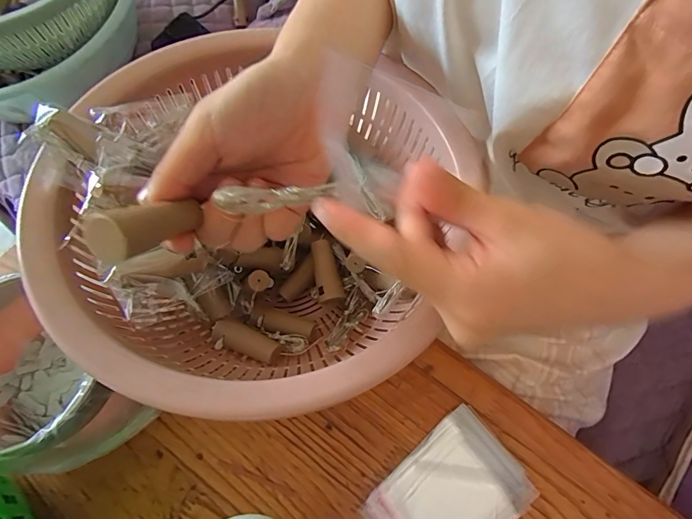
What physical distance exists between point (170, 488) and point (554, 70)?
35.9cm

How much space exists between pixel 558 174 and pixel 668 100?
6.7 cm

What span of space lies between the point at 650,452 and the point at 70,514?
0.502 meters

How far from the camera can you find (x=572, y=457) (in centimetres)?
29.5

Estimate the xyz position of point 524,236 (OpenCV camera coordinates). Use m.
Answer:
(0.072, -0.009, 0.162)

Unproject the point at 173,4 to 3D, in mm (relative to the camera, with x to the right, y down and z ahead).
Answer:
(-256, -381, 614)

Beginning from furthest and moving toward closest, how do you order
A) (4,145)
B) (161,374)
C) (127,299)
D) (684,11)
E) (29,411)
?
(4,145) > (29,411) > (127,299) > (161,374) > (684,11)

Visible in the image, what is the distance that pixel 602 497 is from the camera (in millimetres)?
283

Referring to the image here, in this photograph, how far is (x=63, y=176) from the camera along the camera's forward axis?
0.876 feet

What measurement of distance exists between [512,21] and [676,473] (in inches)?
16.59

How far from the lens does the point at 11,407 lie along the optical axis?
309 millimetres

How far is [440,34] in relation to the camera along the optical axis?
223mm

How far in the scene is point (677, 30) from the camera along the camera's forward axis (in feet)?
0.477

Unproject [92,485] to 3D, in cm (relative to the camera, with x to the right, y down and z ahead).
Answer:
(-18.6, 16.7, 31.1)

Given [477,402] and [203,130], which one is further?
[477,402]

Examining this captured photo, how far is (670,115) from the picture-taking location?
0.536 feet

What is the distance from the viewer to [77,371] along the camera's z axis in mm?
322

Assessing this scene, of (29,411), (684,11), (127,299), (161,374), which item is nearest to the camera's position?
(684,11)

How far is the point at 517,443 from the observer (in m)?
0.301

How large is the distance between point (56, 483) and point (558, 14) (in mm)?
427

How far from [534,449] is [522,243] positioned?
0.697ft

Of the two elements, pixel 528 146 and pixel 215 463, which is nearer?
pixel 528 146
